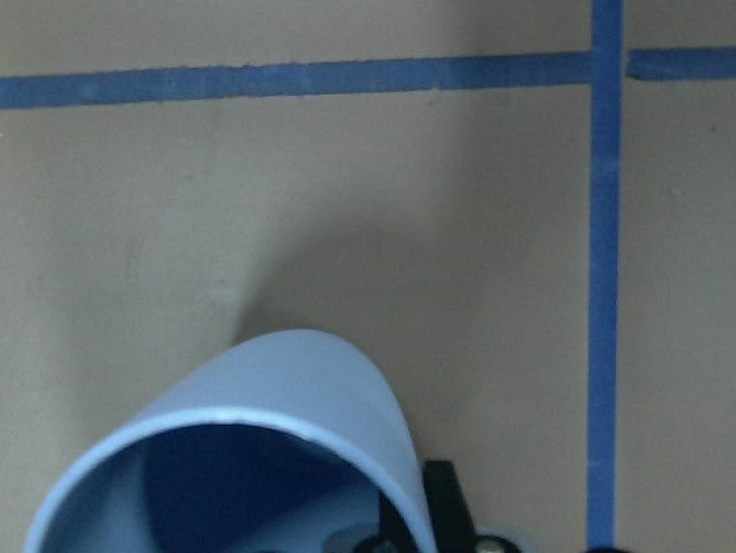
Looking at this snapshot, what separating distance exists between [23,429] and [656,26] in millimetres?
250

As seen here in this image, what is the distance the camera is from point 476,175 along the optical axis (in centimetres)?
20.3

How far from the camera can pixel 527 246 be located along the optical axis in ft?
0.680

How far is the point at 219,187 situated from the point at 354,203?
4.4cm

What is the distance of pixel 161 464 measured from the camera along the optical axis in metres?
0.181

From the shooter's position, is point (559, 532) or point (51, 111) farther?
point (559, 532)

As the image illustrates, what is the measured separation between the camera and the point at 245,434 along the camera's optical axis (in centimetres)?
21.4

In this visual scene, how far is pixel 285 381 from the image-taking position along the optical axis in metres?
0.147

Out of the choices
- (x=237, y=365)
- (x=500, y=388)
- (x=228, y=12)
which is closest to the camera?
(x=237, y=365)

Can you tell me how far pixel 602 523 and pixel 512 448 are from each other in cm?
4.5

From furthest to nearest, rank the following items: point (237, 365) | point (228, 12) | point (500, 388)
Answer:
point (500, 388) > point (228, 12) > point (237, 365)

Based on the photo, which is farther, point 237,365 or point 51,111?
point 51,111

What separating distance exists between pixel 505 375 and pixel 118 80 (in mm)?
160

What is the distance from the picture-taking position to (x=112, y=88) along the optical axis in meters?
0.198

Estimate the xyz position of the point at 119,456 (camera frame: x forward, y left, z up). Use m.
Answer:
(0.158, 0.062, -0.045)

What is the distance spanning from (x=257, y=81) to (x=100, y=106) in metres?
0.051

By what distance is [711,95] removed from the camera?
7.82 inches

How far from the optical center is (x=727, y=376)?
0.215 metres

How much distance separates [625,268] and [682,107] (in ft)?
0.180

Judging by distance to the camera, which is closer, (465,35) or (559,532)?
(465,35)

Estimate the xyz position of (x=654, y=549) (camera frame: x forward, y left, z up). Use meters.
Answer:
(0.227, -0.104, -0.099)

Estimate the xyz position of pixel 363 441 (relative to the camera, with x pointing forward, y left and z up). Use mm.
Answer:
(133, 1, -35)

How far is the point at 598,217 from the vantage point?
0.675ft
